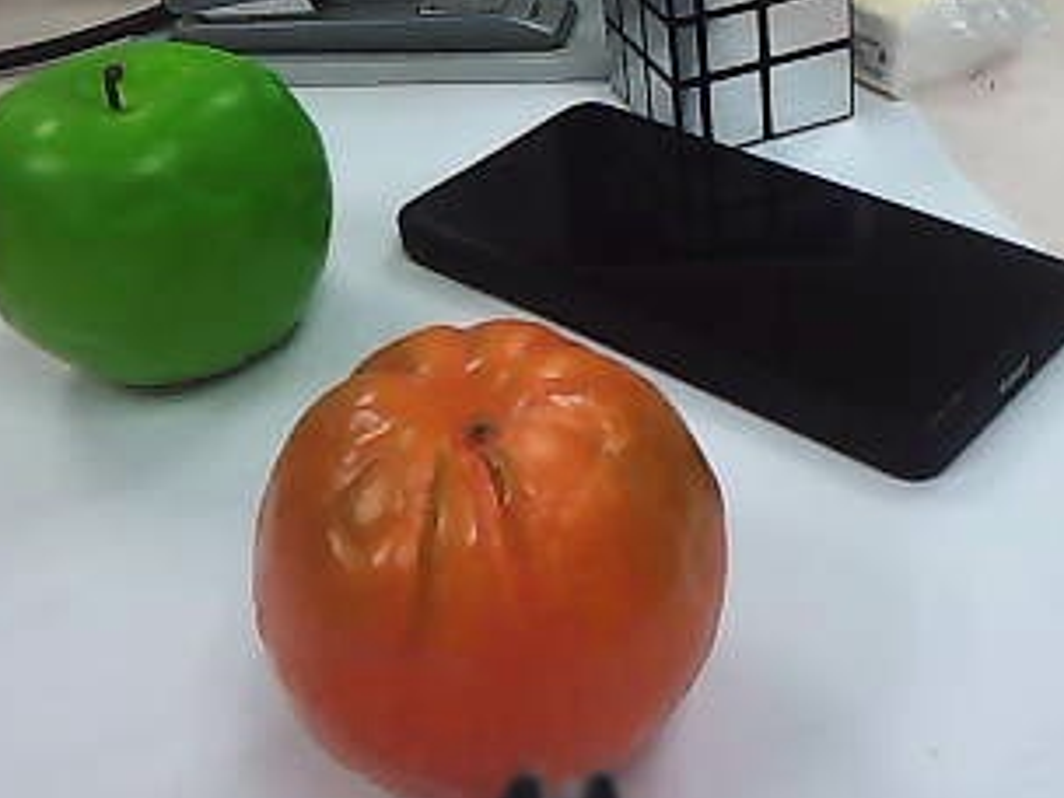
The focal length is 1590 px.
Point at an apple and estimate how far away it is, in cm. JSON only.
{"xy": [145, 183], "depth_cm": 34.2}
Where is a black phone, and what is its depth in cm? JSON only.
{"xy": [876, 323], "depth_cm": 36.4}
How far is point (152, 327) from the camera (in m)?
0.354
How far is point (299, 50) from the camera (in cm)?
52.9
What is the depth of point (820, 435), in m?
0.345
